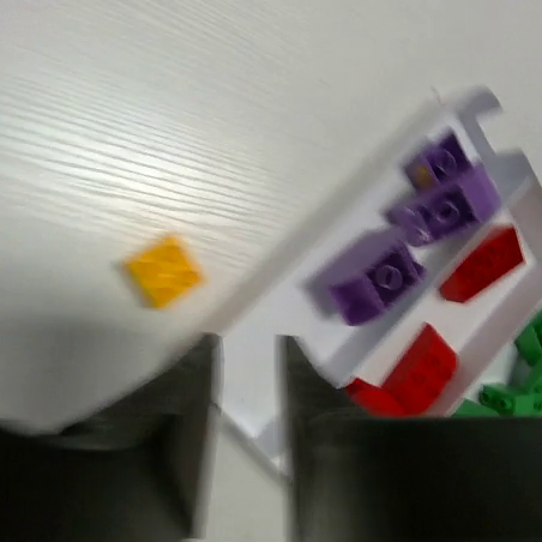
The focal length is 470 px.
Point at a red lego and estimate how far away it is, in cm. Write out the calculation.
Location: (498, 254)
Edges: (440, 293), (517, 239)
Size in the image = √((517 - 440)² + (293 - 239)²) = 94 px
Physical size ≈ 7.1 cm
Depth = focal length × physical size / size in the image = 470 × 7.1 / 94 = 35.5 cm
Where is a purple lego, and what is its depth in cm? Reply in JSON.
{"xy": [458, 204], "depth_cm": 29.4}
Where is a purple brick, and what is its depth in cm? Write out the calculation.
Location: (367, 278)
Edges: (333, 307), (406, 246)
Size in the image = √((406 - 333)² + (307 - 246)²) = 95 px
Physical size ≈ 5.6 cm
Depth = focal length × physical size / size in the image = 470 × 5.6 / 95 = 27.7 cm
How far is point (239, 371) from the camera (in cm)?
29.2
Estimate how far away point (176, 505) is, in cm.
8.7
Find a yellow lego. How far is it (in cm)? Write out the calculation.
Location: (162, 270)
Edges: (140, 287), (187, 255)
Size in the image = √((187 - 140)² + (287 - 255)²) = 57 px
Physical size ≈ 3.0 cm
Depth = focal length × physical size / size in the image = 470 × 3.0 / 57 = 24.7 cm
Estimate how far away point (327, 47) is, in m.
0.291
